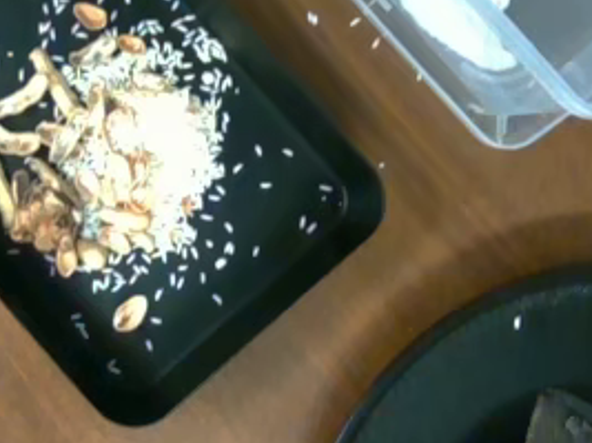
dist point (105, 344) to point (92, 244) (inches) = 2
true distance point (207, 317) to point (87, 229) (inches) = 3
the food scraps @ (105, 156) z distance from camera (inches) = 15
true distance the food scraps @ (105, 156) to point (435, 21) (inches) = 8
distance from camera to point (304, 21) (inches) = 16
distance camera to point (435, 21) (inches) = 16
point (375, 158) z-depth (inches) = 17
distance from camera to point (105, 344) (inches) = 16
